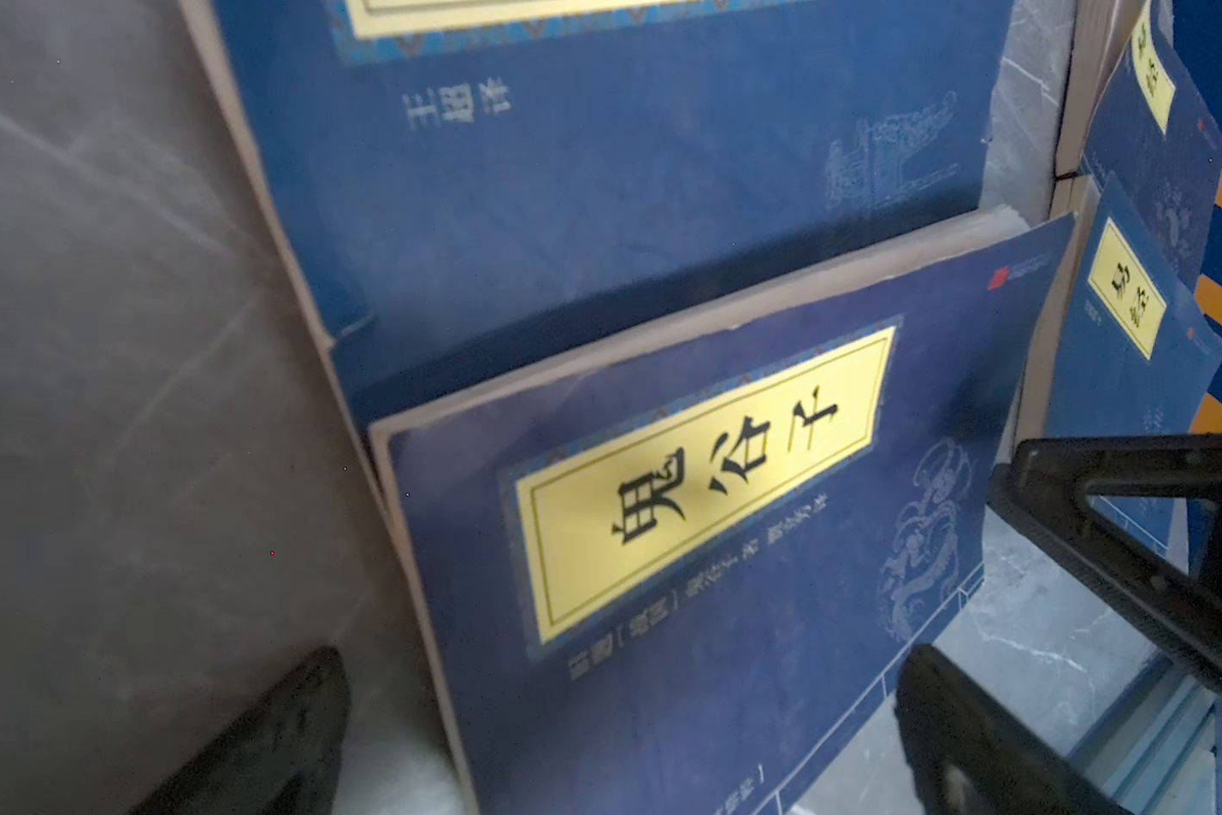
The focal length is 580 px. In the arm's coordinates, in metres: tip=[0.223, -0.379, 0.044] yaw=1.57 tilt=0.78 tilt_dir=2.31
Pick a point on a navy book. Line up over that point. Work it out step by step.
Navy book: pixel (1138, 353)
Going straight down, the gripper lands at: (588, 661)
Offset right in the image ≈ 0.333 m
Offset up in the image ≈ 0.055 m
Image right, in the arm's axes = (cos(yaw), sin(yaw)) = (cos(1.57), sin(1.57)) = (0.001, 1.000)
Image up, in the arm's axes = (-sin(yaw), cos(yaw)) = (-1.000, 0.001)
Move = offset right × image right + offset up × image up = 0.333 × (0.001, 1.000) + 0.055 × (-1.000, 0.001) = (-0.055, 0.333) m
New position = tip + move = (0.223, -0.379) + (-0.055, 0.333) = (0.168, -0.046) m
Length of the move = √((-0.055)² + 0.333²) = 0.338 m
Lined up to begin with (within 0.02 m)? 0.338 ≥ 0.02, so no
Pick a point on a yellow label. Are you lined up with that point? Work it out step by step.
Yellow label: pixel (648, 496)
Going straight down, the gripper lands at: (588, 661)
Offset right in the image ≈ 0.008 m
Offset up in the image ≈ 0.027 m
Image right, in the arm's axes = (cos(yaw), sin(yaw)) = (cos(1.57), sin(1.57)) = (0.001, 1.000)
Image up, in the arm's axes = (-sin(yaw), cos(yaw)) = (-1.000, 0.001)
Move = offset right × image right + offset up × image up = 0.008 × (0.001, 1.000) + 0.027 × (-1.000, 0.001) = (-0.027, 0.008) m
New position = tip + move = (0.223, -0.379) + (-0.027, 0.008) = (0.196, -0.371) m
Length of the move = √((-0.027)² + 0.008²) = 0.028 m
Lined up (within 0.02 m)? 0.028 ≥ 0.02, so no
